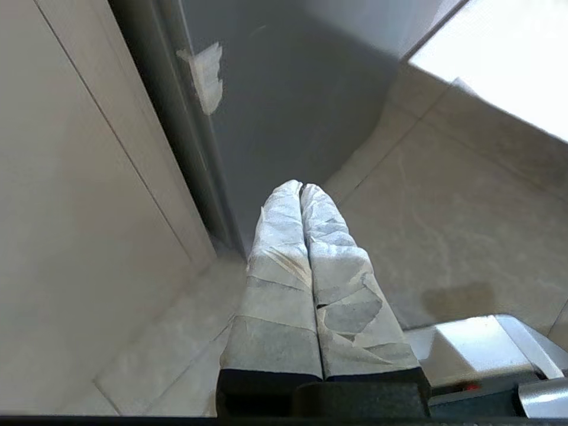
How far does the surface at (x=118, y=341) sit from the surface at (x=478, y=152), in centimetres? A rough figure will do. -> ~120 cm
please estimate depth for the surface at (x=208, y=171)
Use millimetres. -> ~707 mm
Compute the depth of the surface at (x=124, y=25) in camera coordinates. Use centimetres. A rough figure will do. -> ~49 cm
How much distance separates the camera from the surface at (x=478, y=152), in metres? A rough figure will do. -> ~1.29 m
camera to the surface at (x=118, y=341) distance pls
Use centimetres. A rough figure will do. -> ~94 cm
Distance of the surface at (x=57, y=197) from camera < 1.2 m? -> yes
